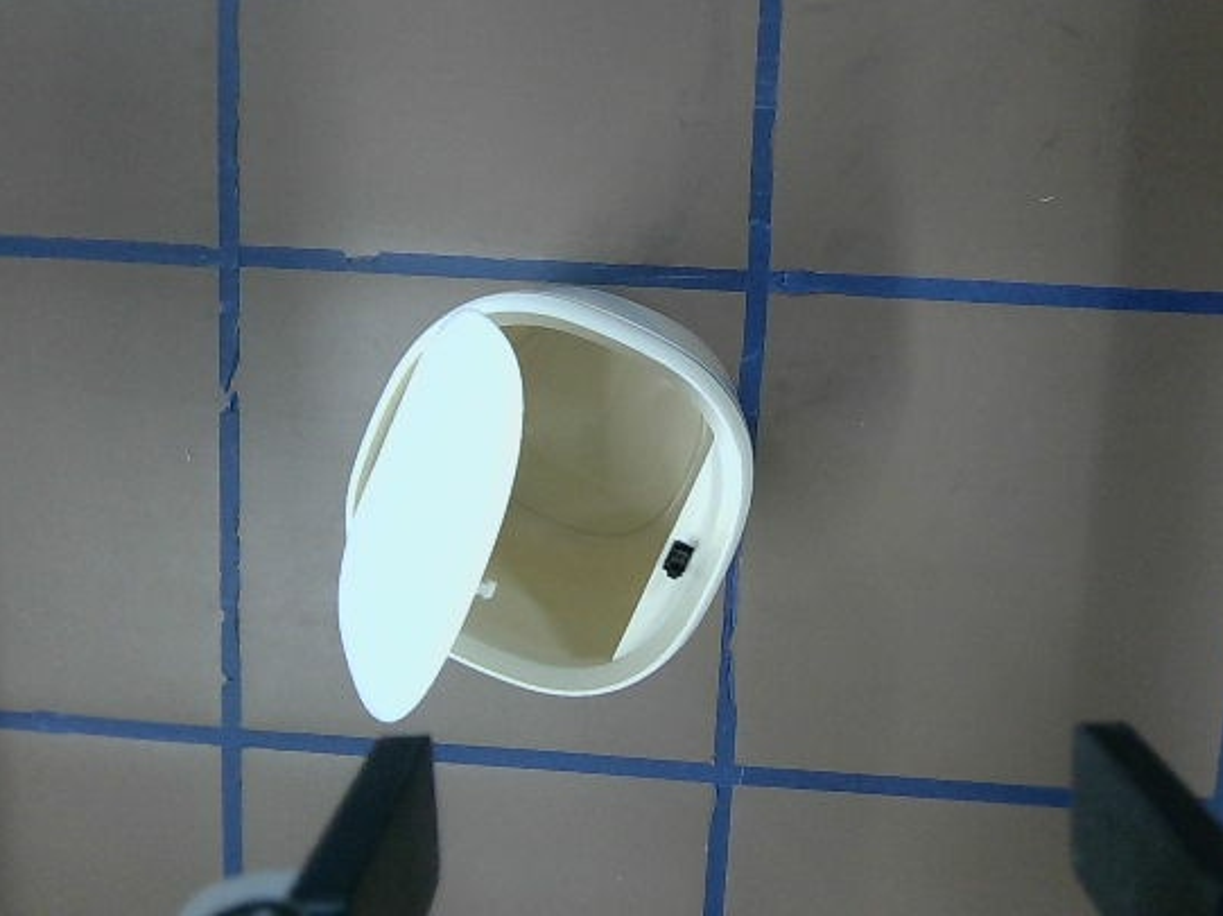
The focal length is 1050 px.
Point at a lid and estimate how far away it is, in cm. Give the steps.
Position in the image: (426, 521)
Opposite edges: (371, 712), (477, 312)
Size in pixels = √((477 − 371)² + (712 − 312)²) = 414 px
True size ≈ 12.1 cm
Distance = focal length × true size / size in pixels = 1050 × 12.1 / 414 = 30.7 cm
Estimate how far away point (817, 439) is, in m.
0.482
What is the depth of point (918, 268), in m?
0.468
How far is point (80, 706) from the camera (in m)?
0.523
